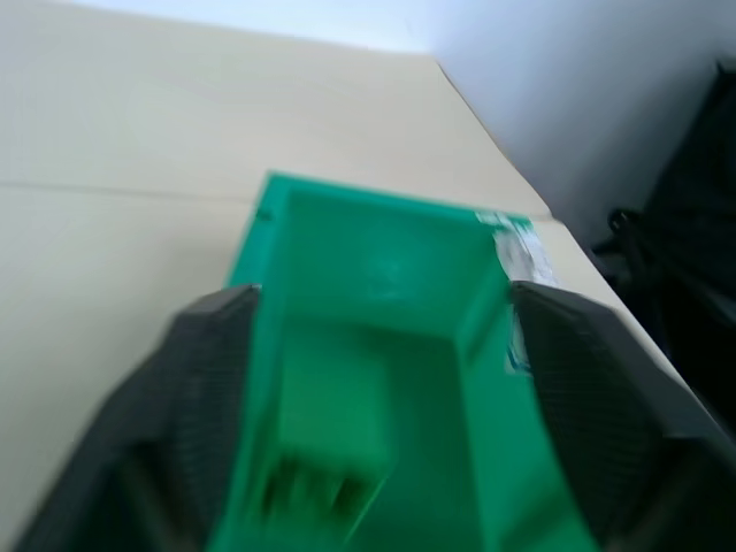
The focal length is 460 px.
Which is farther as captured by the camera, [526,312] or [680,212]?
[680,212]

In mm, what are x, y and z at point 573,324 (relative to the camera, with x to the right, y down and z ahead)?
(34, 8, 73)

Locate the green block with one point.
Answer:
(329, 428)

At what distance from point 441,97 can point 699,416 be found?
0.55m

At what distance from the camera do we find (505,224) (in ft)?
0.68

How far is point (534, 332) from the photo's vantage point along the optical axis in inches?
3.43

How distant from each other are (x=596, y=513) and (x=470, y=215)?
15.1cm

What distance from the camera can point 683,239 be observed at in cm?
79.2

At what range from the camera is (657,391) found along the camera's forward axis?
61 millimetres

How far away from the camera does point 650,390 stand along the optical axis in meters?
0.06

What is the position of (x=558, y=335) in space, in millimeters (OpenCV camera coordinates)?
(34, 10, 77)

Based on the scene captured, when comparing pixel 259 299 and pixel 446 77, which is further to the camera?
pixel 446 77

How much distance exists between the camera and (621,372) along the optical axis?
64mm

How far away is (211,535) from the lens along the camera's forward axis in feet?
0.23

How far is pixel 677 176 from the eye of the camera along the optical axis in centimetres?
80.2

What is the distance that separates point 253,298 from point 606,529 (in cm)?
7.4
